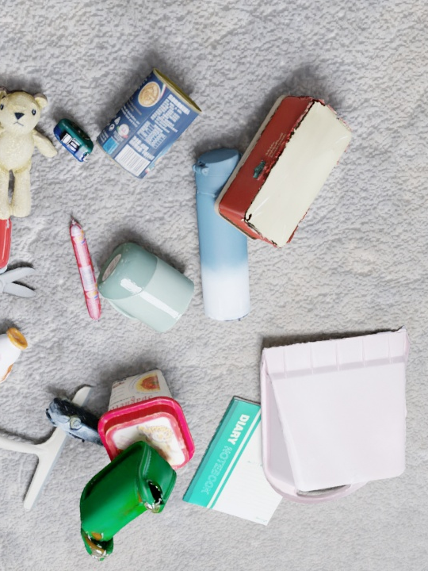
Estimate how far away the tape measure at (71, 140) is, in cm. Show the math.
Endpoints: (57, 122), (89, 154)
Actual span ≈ 5.4 cm
Span in pixels = √((89 - 57)² + (154 - 122)²) = 45 px
Focal length ≈ 730 px
Depth = focal length · actual span / span in pixels = 730 · 5.4 / 45 = 87.6 cm
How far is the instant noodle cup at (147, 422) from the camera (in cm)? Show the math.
Endpoints: (113, 384), (184, 465)
Actual span ≈ 15.1 cm
Span in pixels = √((184 - 113)² + (465 - 384)²) = 108 px
Depth = focal length · actual span / span in pixels = 730 · 15.1 / 108 = 102.1 cm
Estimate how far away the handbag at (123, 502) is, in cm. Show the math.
Endpoints: (80, 533), (166, 460)
Actual span ≈ 14.2 cm
Span in pixels = √((166 - 80)² + (533 - 460)²) = 113 px
Depth = focal length · actual span / span in pixels = 730 · 14.2 / 113 = 91.7 cm
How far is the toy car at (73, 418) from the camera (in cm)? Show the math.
Endpoints: (46, 409), (102, 442)
Actual span ≈ 9.3 cm
Span in pixels = √((102 - 46)² + (442 - 409)²) = 65 px
Depth = focal length · actual span / span in pixels = 730 · 9.3 / 65 = 104.4 cm
